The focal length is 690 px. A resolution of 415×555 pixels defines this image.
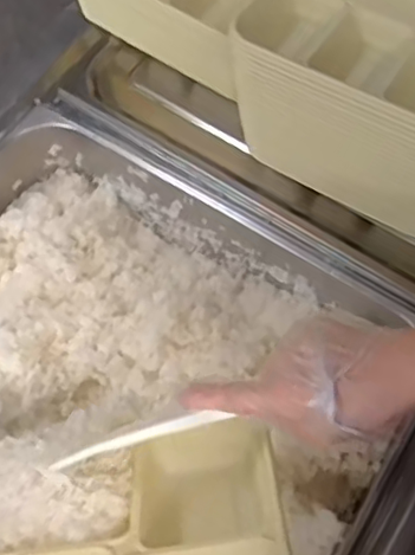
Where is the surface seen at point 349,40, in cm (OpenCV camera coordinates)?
(12.1, -20.1, 56.2)

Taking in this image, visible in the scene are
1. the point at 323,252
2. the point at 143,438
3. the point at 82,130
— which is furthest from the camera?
the point at 82,130

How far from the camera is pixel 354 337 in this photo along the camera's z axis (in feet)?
1.493

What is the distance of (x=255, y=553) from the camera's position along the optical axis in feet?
1.523

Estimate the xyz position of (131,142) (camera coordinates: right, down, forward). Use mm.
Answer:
(-79, -145, 737)

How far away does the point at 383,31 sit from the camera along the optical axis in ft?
1.797

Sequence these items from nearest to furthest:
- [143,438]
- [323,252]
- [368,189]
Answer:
[143,438] → [368,189] → [323,252]

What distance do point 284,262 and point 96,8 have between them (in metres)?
0.336

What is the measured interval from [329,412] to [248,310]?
0.993ft

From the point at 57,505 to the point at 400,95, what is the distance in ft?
1.325

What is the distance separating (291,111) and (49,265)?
0.319 meters

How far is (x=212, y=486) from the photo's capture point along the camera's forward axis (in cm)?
55.9

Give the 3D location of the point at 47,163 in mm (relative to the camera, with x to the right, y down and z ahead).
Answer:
(-181, -132, 805)

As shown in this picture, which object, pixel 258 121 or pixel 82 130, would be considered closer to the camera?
pixel 258 121

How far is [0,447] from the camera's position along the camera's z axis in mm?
533

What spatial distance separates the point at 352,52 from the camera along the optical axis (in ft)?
1.852

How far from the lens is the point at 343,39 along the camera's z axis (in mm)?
564

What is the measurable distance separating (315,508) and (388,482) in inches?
2.58

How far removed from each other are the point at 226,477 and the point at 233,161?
12.72 inches

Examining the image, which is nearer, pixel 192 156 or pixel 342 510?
pixel 342 510

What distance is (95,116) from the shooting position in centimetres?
75.2

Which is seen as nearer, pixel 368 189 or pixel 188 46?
pixel 368 189

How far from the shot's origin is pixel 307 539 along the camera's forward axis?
1.967 ft
